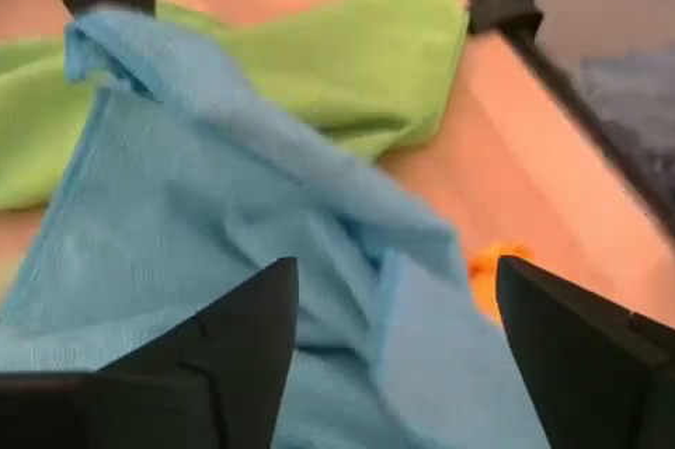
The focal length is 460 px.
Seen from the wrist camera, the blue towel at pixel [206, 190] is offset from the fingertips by 8.0 cm left.
